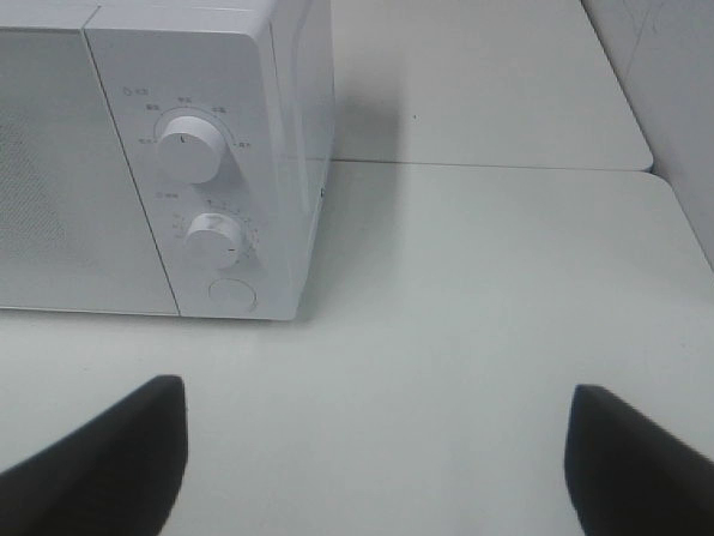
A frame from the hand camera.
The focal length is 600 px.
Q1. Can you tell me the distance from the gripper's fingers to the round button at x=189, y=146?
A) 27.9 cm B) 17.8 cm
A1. A

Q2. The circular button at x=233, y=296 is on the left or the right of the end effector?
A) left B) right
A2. A

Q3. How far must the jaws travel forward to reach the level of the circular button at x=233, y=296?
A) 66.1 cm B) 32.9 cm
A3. B

